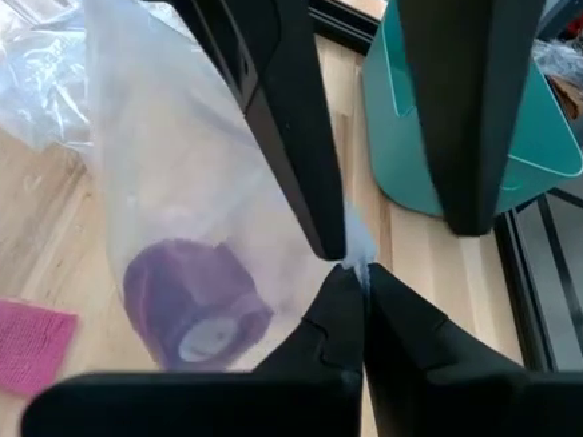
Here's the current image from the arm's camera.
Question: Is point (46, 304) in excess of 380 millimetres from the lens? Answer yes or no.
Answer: No

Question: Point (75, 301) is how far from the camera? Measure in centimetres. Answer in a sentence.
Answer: The camera is separated from point (75, 301) by 28.9 centimetres.

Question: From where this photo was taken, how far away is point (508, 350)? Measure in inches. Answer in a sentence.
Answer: In this image, the depth of point (508, 350) is roughly 15.6 inches.

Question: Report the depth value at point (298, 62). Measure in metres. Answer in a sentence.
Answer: The distance between the lens and point (298, 62) is 0.076 metres.

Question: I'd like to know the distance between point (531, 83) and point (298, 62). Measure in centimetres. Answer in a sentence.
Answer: As the crow flies, point (531, 83) to point (298, 62) is 52.1 centimetres.

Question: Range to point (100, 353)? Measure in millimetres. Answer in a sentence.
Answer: The z-distance from the camera to point (100, 353) is 277 millimetres.

